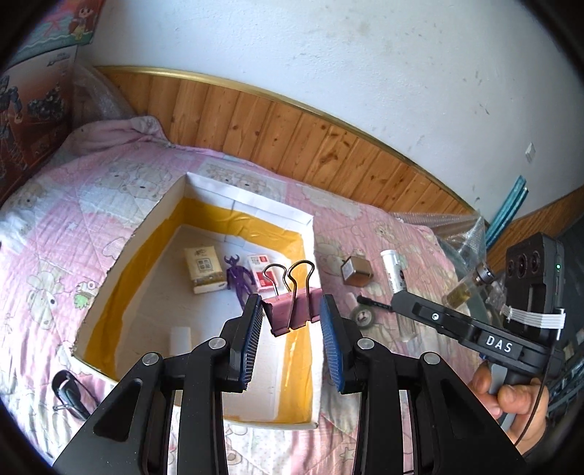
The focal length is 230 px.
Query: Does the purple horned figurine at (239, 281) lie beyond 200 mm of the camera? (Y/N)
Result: Y
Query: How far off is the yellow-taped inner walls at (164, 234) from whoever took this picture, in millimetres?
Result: About 308 mm
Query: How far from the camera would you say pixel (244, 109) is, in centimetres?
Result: About 53.8 cm
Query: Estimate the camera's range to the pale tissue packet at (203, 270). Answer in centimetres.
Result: About 32.4 cm
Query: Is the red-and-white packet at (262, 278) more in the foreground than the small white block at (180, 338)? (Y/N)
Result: N
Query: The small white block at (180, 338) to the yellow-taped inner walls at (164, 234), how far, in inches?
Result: About 6.2 in
